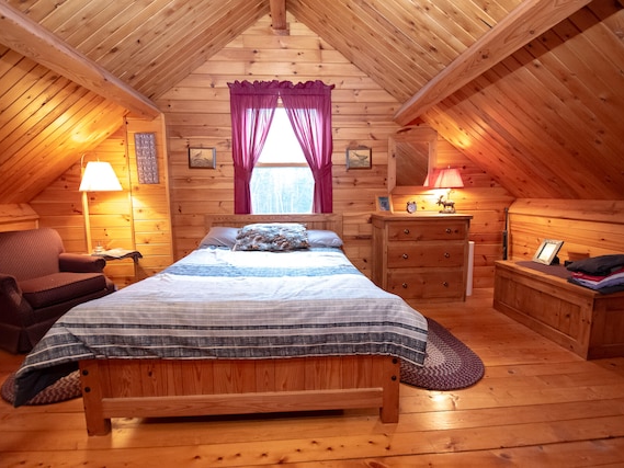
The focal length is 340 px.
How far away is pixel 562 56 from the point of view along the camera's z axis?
1874 millimetres

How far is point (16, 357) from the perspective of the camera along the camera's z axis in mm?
2326

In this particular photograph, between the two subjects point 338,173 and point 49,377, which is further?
point 338,173

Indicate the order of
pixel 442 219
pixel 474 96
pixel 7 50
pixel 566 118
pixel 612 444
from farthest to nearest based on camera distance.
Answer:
pixel 442 219, pixel 474 96, pixel 566 118, pixel 7 50, pixel 612 444

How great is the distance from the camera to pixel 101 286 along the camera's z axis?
2790 mm

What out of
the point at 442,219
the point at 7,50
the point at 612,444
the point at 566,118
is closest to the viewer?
the point at 612,444

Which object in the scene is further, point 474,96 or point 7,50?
point 474,96

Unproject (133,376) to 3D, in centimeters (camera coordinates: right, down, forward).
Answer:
(-81, 65, 153)

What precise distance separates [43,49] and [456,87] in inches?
99.3

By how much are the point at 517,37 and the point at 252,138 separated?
2.40 meters

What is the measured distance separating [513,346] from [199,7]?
3399 millimetres

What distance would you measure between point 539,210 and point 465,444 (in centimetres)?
272

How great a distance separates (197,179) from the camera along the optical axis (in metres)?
3.52

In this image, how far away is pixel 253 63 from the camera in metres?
3.41

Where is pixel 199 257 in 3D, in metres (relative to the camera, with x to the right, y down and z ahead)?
(-0.88, 0.18, 2.63)

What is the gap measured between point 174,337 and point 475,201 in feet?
11.3

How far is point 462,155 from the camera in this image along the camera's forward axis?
367cm

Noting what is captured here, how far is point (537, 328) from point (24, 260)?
418 cm

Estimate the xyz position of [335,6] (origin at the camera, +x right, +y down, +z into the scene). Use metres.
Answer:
(0.19, -1.87, 2.75)

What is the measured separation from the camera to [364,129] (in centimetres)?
359

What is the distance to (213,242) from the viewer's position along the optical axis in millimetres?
3078

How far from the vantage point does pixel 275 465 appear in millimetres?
1411

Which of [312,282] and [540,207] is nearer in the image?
[312,282]
